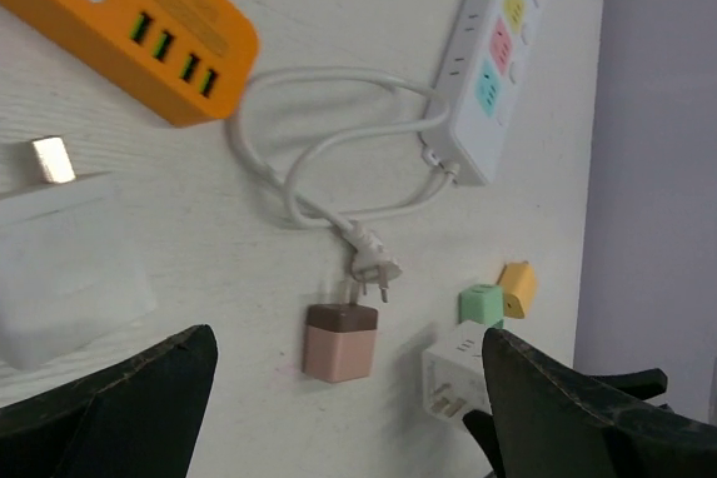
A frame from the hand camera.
If the camera turned away from the white cube socket adapter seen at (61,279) by mistake, from which edge of the view would the white cube socket adapter leave, right or left? left
Someone says the yellow plug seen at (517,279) is nearer to the camera than the white cube socket adapter. Are they right? no
Should the photographer's focus distance for the white cube socket adapter be set farther or nearer compared with that for the yellow plug? nearer
Which way, right or left in the camera's view, would the white cube socket adapter move if kicked on the side turned toward the yellow plug? left
I want to add a text label beside the yellow plug on its side facing the gripper. Should it go to the left or right of the yellow plug? left
